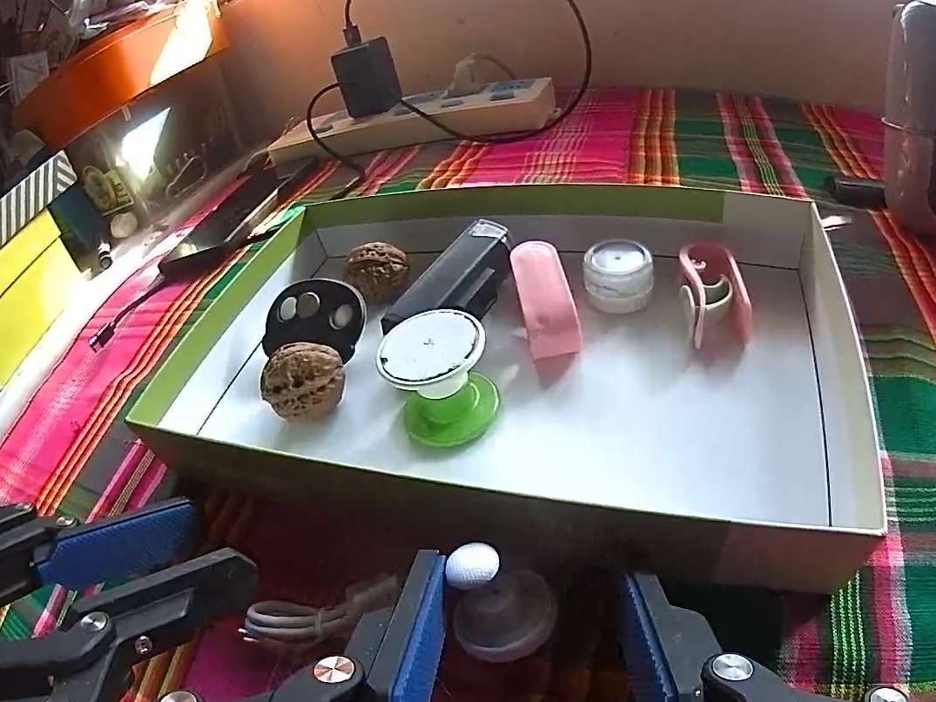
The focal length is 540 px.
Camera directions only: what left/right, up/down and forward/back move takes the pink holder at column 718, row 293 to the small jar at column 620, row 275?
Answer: Left: 0.037m, up: 0.006m, forward: 0.004m.
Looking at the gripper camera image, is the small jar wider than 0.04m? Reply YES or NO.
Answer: NO.
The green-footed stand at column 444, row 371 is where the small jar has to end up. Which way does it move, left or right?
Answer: Left.
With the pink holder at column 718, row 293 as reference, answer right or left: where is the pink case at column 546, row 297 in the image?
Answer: Left.
